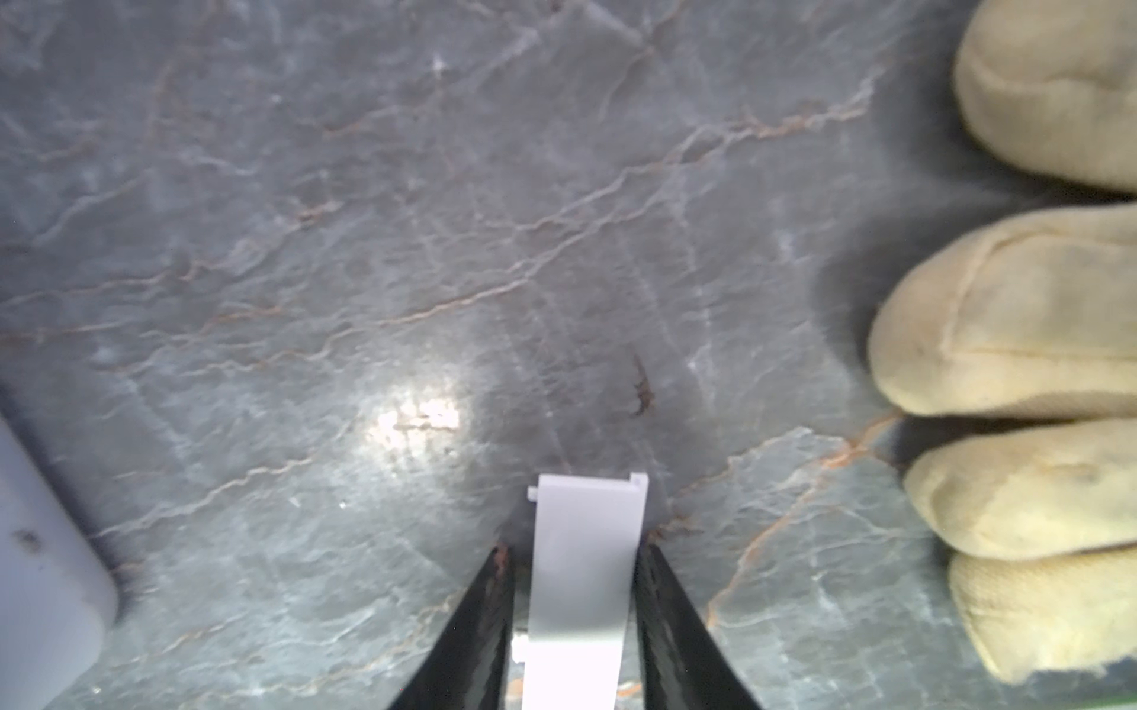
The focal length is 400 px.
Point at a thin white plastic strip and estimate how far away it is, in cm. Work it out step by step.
Pixel: (585, 571)
Endpoints: (531, 589), (630, 593)
Size in the image = √((630 - 531)² + (593 - 589)²) = 99 px
Physical size ≈ 2.4 cm
Distance = focal length × physical size / size in the image = 400 × 2.4 / 99 = 9.7 cm
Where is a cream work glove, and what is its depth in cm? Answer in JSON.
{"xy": [1014, 345], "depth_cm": 6.7}
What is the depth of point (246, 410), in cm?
8.5
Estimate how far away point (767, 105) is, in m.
0.07
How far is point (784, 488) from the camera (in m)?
0.09
